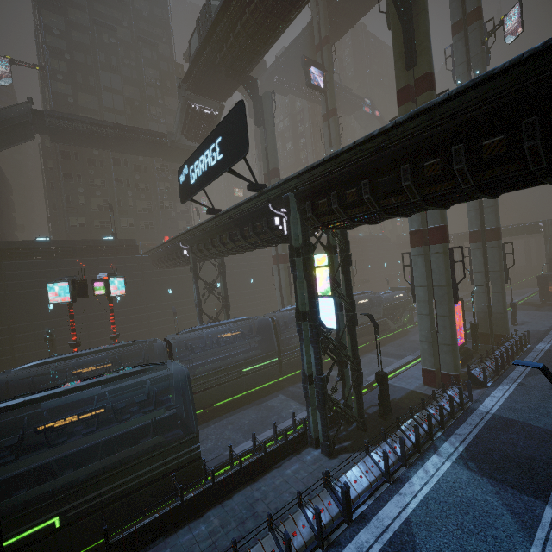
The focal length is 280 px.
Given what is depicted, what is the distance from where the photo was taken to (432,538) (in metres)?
8.39

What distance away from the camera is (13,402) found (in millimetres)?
9008

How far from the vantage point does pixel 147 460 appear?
10289 mm

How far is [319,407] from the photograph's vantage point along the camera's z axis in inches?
490

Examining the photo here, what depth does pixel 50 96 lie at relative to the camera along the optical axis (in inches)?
1405

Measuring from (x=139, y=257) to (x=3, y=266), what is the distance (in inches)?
459

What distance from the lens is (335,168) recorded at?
1023 cm

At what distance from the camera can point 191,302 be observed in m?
36.2

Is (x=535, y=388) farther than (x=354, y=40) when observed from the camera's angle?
No

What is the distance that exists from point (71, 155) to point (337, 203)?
140ft

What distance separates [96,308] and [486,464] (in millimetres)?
34147

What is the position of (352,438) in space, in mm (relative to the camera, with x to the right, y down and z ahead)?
(3740, 7966, 13523)

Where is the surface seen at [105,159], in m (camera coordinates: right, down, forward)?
(-24.98, -17.01, 40.47)

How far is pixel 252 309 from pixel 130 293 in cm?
1663

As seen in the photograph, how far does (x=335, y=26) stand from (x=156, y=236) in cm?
3932

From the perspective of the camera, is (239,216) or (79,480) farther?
(239,216)

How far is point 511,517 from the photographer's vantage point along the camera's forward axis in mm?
8773

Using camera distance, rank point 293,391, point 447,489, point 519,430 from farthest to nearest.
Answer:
point 293,391 > point 519,430 > point 447,489

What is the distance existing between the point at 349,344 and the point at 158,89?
5074cm

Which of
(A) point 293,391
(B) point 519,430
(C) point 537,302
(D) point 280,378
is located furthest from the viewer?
(C) point 537,302

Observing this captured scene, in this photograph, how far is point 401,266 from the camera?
68.1m

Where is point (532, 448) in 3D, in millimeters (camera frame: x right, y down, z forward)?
(10800, 7279, 11617)

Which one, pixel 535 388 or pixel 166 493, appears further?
pixel 535 388
